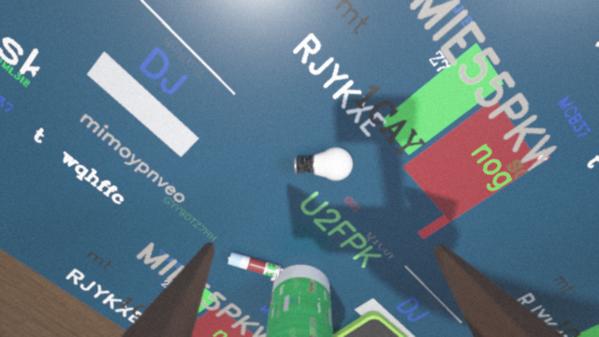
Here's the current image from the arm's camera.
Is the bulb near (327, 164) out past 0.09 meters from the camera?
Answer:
Yes
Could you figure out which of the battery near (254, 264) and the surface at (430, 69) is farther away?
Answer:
The battery near (254, 264)
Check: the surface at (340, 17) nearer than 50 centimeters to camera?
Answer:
Yes
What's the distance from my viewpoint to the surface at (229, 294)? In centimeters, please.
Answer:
29.6 centimeters
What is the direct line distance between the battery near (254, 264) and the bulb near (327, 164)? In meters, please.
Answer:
0.115 meters
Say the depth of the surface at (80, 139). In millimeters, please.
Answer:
238 millimeters
